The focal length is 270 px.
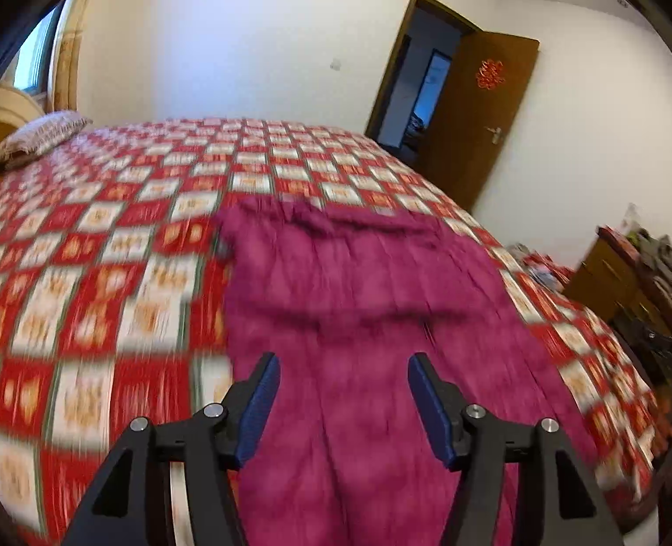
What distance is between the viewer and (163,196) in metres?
0.425

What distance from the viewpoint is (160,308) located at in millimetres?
236

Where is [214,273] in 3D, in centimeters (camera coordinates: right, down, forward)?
(-14.5, -0.1, 30.1)

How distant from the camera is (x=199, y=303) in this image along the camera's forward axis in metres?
0.260

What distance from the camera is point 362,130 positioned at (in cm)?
218.9

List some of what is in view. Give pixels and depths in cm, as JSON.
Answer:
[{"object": "bed", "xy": [121, 257], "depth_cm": 27.7}, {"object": "magenta coat", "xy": [362, 292], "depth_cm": 33.0}]

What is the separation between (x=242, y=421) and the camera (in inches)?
2.77

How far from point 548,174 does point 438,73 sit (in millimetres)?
2931

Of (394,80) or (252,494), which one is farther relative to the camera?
(394,80)

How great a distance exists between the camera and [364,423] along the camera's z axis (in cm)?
21.0

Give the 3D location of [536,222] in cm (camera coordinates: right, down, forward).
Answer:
(153.0, -41.1, 162.7)

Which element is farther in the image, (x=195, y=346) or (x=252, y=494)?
(x=195, y=346)

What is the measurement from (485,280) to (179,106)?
2228mm

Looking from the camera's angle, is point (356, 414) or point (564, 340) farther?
point (564, 340)

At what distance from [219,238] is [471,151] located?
2.456m

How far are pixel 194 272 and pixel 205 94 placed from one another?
2.016 metres

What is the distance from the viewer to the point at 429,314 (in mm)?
330

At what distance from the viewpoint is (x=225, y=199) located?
46.0cm
